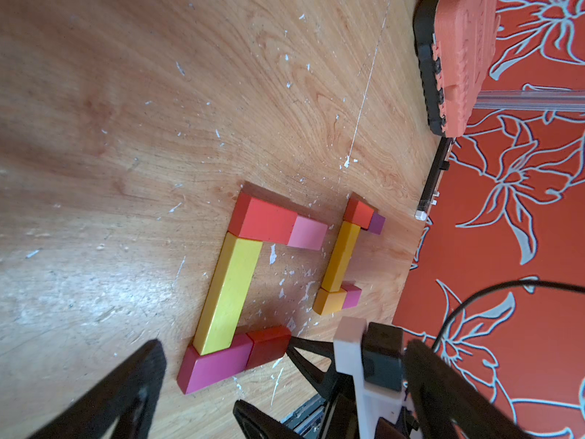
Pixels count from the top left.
I want the depth gap: how far behind the point at column 327, row 280 is the point at column 527, row 207? In millimetres, please. 335
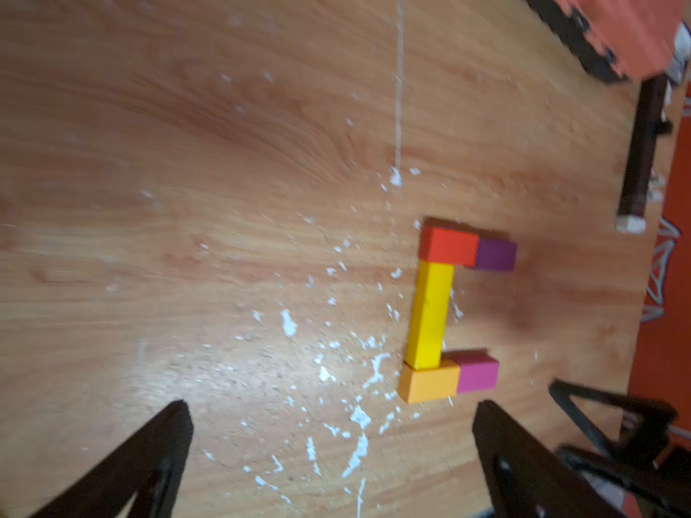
I want the depth gap: how far behind the point at column 309, row 237 is the point at column 594, row 292? In millimetres, please. 215
